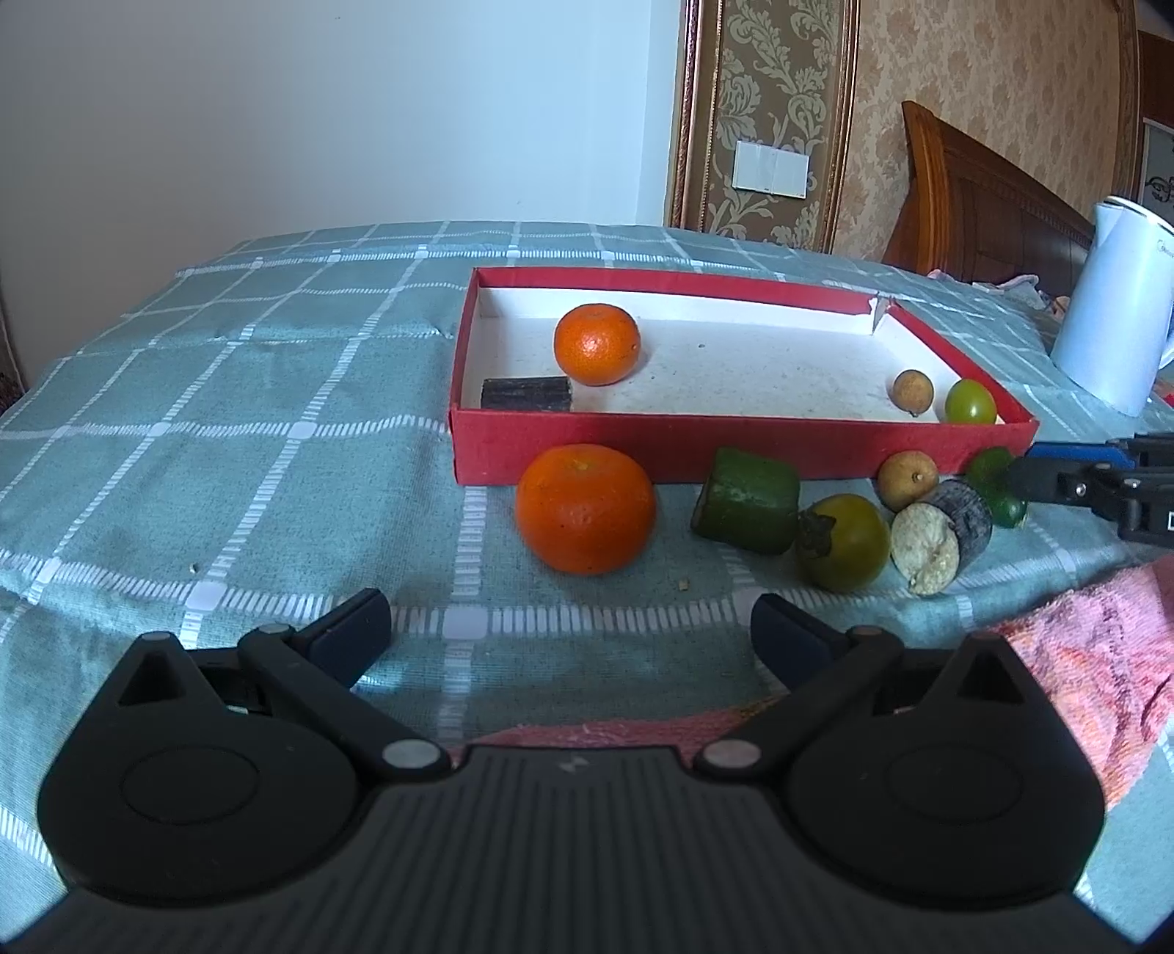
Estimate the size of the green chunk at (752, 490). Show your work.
Actual size ~ 3.2 cm
Opposite edges: (738, 546), (762, 456)
Size in pixels = sqrt((762 - 738)**2 + (546 - 456)**2) = 93 px
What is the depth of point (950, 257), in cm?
97.1
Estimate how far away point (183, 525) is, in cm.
17.2
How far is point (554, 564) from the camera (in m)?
0.164
